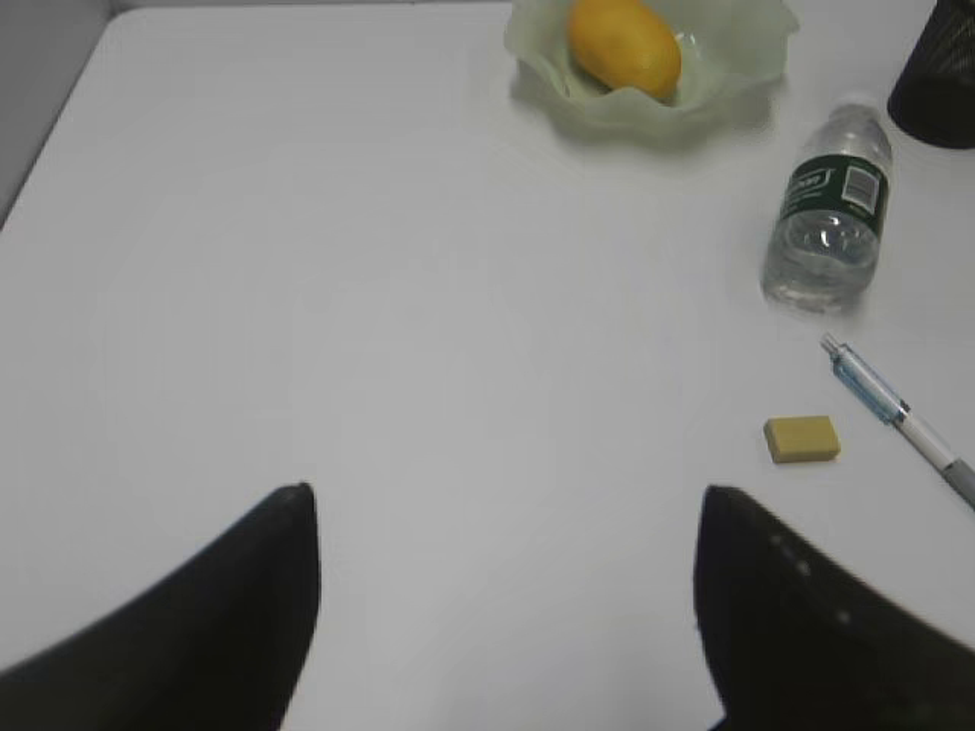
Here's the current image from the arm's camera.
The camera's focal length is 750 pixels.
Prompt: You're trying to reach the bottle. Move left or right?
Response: Right.

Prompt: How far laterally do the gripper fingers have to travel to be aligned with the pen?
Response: 196 mm right.

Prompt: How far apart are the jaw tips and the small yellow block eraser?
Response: About 310 mm.

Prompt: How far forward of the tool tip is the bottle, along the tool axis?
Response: About 308 mm.

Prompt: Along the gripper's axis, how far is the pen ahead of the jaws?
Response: About 285 mm.

